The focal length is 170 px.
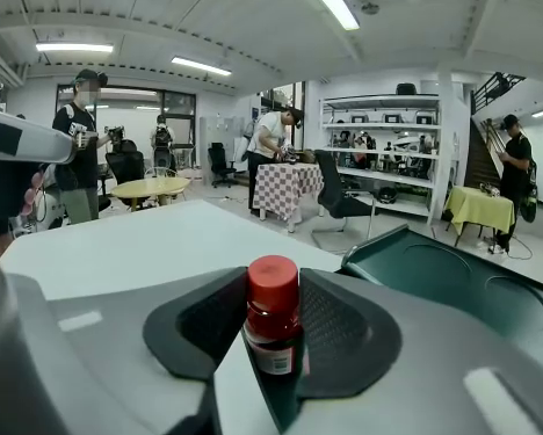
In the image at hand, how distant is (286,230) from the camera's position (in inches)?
87.74

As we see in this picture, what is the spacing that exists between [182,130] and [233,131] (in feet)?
4.961

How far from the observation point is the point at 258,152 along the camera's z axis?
2.310 metres

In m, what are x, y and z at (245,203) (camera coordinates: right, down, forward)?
(-0.485, -0.252, 3.226)

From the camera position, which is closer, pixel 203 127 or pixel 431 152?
pixel 431 152

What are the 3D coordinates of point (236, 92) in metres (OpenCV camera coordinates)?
(-1.161, -3.956, 4.662)

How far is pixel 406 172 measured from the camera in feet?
9.483

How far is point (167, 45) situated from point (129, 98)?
2.015m

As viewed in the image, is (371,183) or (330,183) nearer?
(330,183)

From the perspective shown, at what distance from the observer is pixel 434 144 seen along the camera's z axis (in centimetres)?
215.7

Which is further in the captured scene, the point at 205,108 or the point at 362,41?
the point at 205,108

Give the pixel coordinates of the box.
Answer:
[464, 285]

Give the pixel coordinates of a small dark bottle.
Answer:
(273,325)

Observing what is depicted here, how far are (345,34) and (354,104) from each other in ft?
3.974

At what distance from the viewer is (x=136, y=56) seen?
6.854 feet

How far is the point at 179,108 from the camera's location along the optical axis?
4039 mm

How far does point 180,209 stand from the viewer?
1.729 ft

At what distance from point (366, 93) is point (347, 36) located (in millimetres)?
5452

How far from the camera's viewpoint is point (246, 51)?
8.153 ft
